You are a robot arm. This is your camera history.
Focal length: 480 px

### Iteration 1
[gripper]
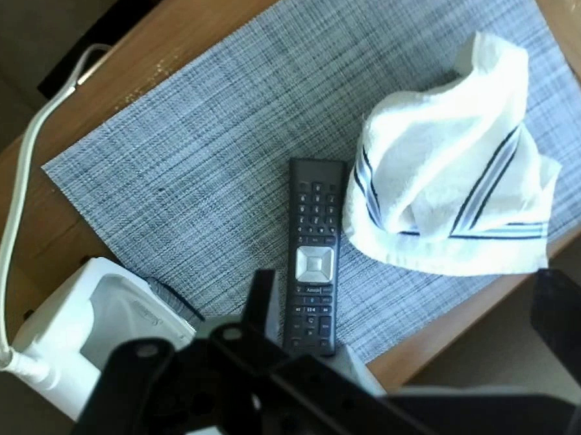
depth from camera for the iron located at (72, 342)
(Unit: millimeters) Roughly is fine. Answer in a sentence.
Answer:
The image puts the iron located at (72, 342) at a depth of 361 millimetres.

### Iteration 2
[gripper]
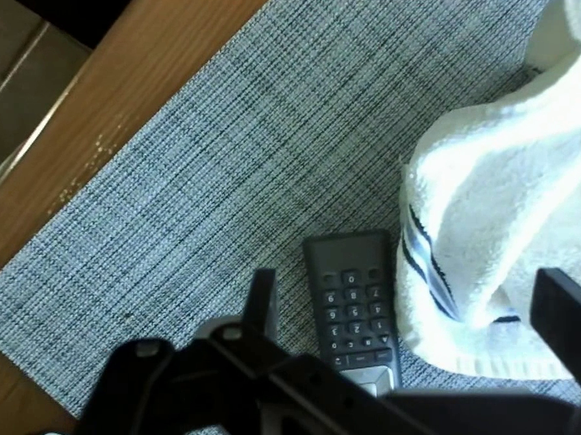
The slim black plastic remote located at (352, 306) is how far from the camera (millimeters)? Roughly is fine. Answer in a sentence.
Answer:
The distance from the camera to the slim black plastic remote located at (352, 306) is 271 millimetres.
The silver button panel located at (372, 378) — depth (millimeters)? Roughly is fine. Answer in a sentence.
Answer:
As far as I can tell, the silver button panel located at (372, 378) is 275 millimetres from the camera.
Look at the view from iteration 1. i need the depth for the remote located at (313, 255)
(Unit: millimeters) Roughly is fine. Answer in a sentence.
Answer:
As far as I can tell, the remote located at (313, 255) is 433 millimetres from the camera.

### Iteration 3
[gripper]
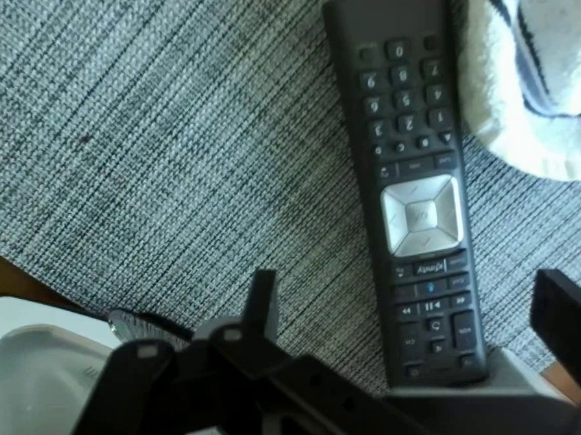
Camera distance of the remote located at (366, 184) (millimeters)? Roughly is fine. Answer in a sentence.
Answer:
Seen from the camera, the remote located at (366, 184) lies at a depth of 209 millimetres.
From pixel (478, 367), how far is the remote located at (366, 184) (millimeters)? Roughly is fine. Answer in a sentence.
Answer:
The actual distance between pixel (478, 367) and the remote located at (366, 184) is close to 109 millimetres.
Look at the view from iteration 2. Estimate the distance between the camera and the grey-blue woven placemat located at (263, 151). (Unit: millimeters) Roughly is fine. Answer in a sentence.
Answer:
The grey-blue woven placemat located at (263, 151) is at a depth of 295 millimetres.
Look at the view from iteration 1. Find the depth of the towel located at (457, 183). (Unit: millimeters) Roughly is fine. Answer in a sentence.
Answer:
Seen from the camera, the towel located at (457, 183) lies at a depth of 403 millimetres.

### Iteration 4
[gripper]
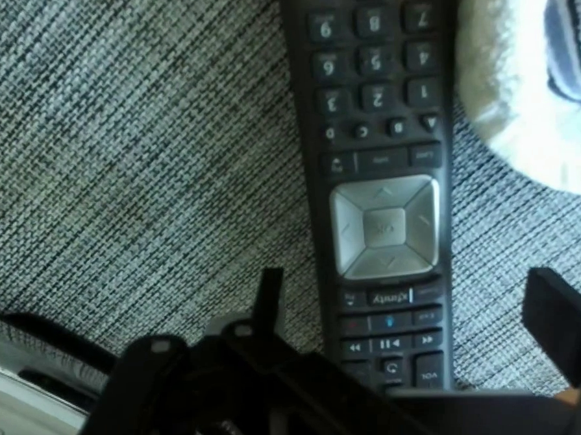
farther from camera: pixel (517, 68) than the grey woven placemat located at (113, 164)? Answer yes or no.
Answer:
No
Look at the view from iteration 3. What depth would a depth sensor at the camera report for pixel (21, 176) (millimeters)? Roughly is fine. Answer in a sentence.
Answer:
As far as I can tell, pixel (21, 176) is 230 millimetres from the camera.
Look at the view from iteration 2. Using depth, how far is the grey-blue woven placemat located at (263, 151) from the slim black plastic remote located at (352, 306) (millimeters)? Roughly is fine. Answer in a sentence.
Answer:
A straight line from the grey-blue woven placemat located at (263, 151) to the slim black plastic remote located at (352, 306) would be 108 millimetres long.
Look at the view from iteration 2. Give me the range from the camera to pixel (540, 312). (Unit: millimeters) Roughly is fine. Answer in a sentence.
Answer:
The depth of pixel (540, 312) is 151 millimetres.
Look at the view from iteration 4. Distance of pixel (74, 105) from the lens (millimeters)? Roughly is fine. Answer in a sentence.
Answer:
The image puts pixel (74, 105) at a depth of 165 millimetres.
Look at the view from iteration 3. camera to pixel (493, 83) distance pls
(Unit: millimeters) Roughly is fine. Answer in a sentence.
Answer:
Looking through the camera, pixel (493, 83) is about 175 millimetres away.
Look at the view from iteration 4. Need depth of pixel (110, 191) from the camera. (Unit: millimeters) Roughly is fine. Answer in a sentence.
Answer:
The estimated depth of pixel (110, 191) from the camera is 176 millimetres.
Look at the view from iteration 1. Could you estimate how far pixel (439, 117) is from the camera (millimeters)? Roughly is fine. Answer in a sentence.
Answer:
The distance from the camera to pixel (439, 117) comes out to 367 millimetres.
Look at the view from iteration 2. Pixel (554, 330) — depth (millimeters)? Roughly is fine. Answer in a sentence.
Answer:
The distance between the lens and pixel (554, 330) is 141 millimetres.
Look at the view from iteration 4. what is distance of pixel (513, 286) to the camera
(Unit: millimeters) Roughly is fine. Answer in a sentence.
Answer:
The distance between the lens and pixel (513, 286) is 191 millimetres.
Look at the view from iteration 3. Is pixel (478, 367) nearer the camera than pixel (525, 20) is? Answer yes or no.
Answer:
No
